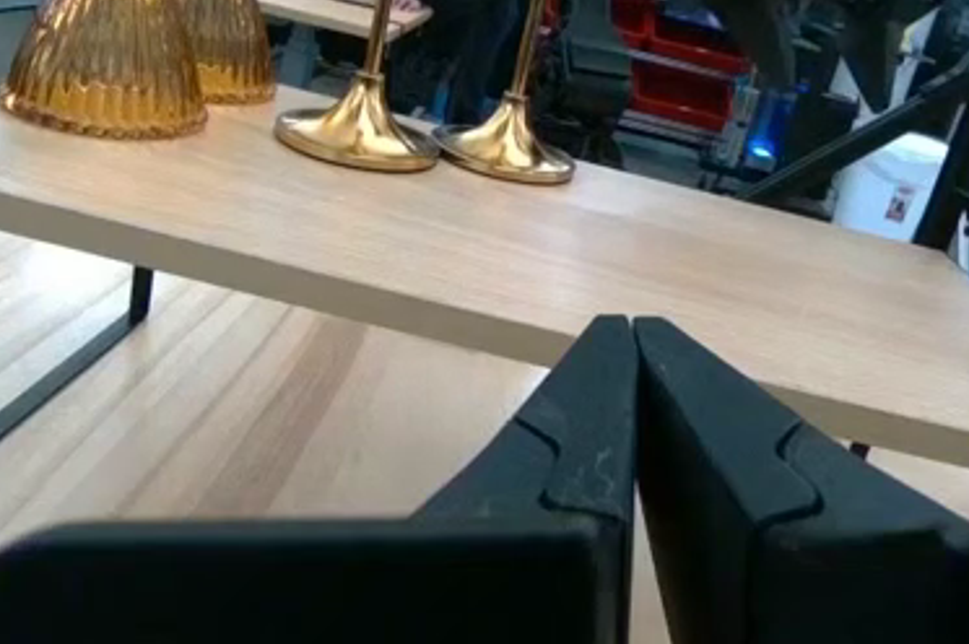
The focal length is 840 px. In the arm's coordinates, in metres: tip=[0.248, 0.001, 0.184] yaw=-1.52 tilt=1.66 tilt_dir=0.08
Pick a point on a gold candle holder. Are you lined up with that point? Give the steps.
Gold candle holder: at (102, 74)
Spot straight below the gripper: below the picture
Gap right in the picture: about -0.169 m
Gap up in the picture: about 0.188 m
Picture right, in the arm's axes = (cos(yaw), sin(yaw)) = (cos(-1.52), sin(-1.52)) = (0.051, -0.999)
Picture up, in the arm's axes = (-sin(yaw), cos(yaw)) = (0.999, 0.051)
Move = gap right * picture right + gap up * picture up = -0.169 * (0.051, -0.999) + 0.188 * (0.999, 0.051) = (0.179, 0.178) m
New position = tip + move = (0.248, 0.001) + (0.179, 0.178) = (0.427, 0.179) m
Length of the move = sqrt(0.179^2 + 0.178^2) = 0.252 m
Lined up (within 0.02 m)? 0.252 >= 0.02, so no
